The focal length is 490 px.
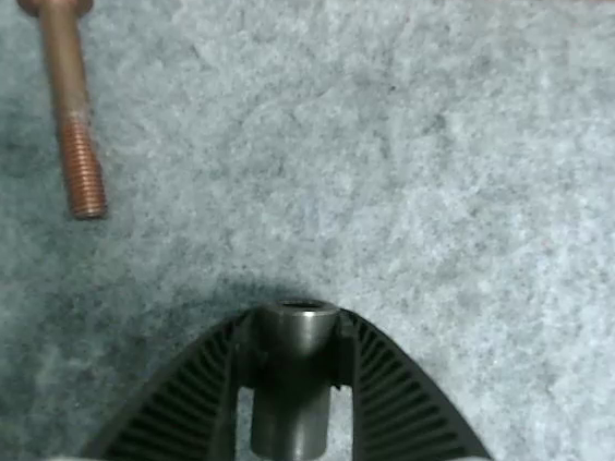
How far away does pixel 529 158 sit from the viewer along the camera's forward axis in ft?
0.456

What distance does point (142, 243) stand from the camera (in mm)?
139

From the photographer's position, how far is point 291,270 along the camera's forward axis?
0.445 ft

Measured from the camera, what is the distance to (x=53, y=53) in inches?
5.56

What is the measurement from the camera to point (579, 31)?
146mm

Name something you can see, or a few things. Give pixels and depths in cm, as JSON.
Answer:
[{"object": "dark sleeve", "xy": [291, 393], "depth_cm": 11.0}, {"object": "bolt", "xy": [70, 110], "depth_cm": 14.0}]

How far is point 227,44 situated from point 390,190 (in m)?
0.066

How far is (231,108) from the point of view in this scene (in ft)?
0.475

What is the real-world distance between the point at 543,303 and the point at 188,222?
100mm

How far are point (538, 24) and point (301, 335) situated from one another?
0.117 meters

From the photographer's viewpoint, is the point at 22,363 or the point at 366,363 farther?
the point at 22,363

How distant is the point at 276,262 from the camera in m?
0.136

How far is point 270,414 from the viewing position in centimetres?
11.1

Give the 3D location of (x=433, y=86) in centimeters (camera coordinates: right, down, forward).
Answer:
(3.7, -4.2, 14.4)

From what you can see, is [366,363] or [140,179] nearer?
[366,363]

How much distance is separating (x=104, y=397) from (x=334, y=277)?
68mm

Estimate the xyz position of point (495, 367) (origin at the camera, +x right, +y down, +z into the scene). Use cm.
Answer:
(5.0, 3.7, 13.0)
